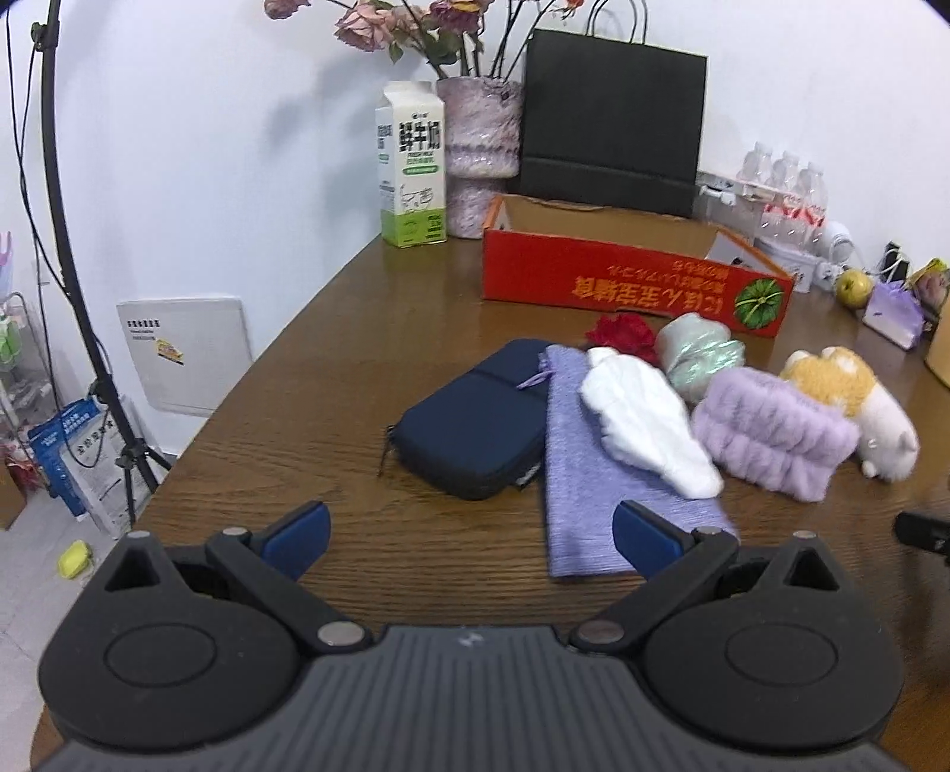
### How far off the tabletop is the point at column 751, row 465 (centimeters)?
1.7 centimeters

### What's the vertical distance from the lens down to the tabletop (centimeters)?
16.8 centimeters

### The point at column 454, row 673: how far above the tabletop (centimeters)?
10.9 centimeters

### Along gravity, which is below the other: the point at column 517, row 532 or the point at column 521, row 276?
The point at column 517, row 532

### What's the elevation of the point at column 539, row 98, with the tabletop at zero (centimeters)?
21.6 centimeters

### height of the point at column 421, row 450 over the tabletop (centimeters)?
2.3 centimeters

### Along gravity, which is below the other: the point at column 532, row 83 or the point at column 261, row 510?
The point at column 261, row 510

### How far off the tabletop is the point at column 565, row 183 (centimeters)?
9.4 centimeters

